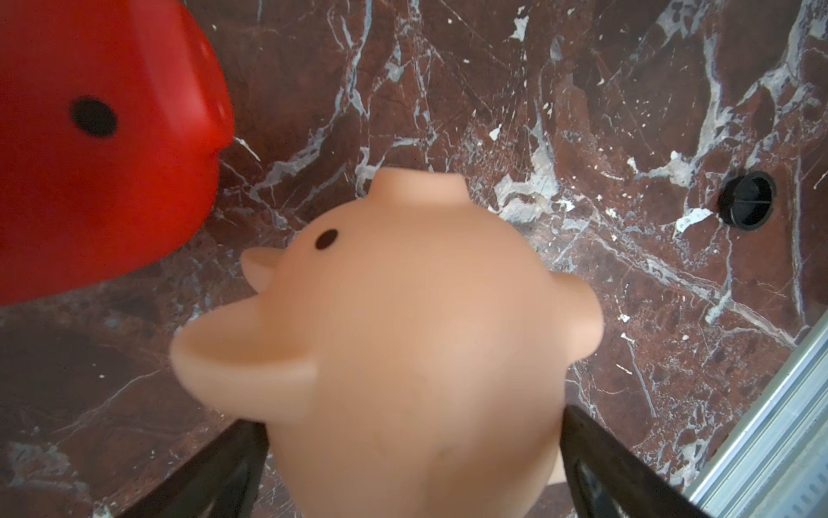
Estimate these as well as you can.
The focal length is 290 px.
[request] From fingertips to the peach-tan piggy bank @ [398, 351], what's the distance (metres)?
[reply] 0.045 metres.
